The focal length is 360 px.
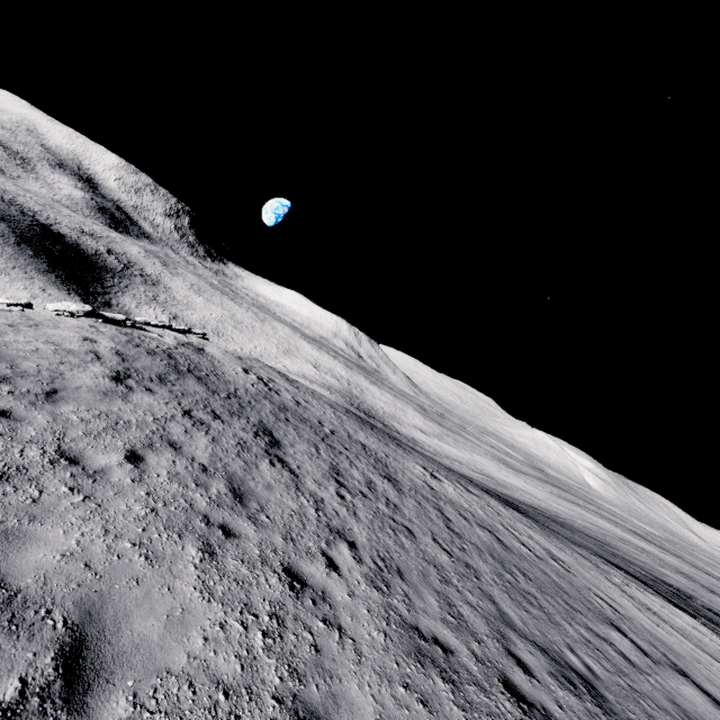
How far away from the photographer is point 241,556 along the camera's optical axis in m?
5.64

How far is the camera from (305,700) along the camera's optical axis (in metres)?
4.00

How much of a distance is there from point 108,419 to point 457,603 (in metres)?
8.31

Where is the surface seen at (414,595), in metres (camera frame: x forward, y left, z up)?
(7.14, -1.08, -4.67)

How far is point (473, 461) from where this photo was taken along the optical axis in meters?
68.6

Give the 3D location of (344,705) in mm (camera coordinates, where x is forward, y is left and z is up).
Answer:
(4180, 176, -4016)

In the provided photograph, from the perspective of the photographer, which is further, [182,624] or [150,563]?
[150,563]

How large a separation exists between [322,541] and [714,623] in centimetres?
2777

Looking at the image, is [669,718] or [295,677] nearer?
[295,677]

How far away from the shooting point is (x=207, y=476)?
7.34 m

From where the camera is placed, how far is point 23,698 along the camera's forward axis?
9.34 ft

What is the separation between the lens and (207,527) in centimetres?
588

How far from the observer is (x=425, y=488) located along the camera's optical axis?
15.4 m

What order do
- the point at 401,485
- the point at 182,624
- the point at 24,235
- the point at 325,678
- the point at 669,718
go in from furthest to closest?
1. the point at 24,235
2. the point at 401,485
3. the point at 669,718
4. the point at 325,678
5. the point at 182,624

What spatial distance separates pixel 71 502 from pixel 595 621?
1399 centimetres

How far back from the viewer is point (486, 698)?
216 inches

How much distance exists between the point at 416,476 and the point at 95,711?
48.4 ft

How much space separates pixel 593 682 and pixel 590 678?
7cm

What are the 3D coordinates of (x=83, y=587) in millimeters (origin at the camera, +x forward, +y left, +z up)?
(3912, 3001, -2476)

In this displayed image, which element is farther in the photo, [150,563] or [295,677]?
[150,563]

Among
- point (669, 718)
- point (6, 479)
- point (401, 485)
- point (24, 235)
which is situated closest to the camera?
point (6, 479)

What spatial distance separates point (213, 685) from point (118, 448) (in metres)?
4.57

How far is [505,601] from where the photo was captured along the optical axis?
29.7ft
